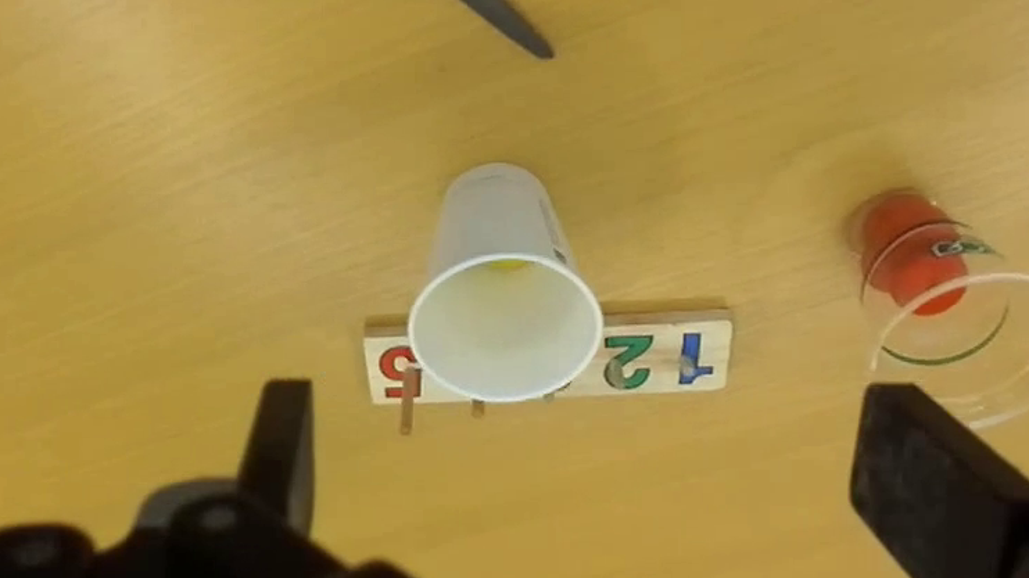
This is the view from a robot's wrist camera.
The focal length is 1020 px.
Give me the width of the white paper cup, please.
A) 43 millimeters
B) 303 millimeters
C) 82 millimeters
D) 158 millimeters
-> C) 82 millimeters
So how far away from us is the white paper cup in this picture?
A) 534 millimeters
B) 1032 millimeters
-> A) 534 millimeters
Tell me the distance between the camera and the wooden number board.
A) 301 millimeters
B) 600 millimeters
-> B) 600 millimeters
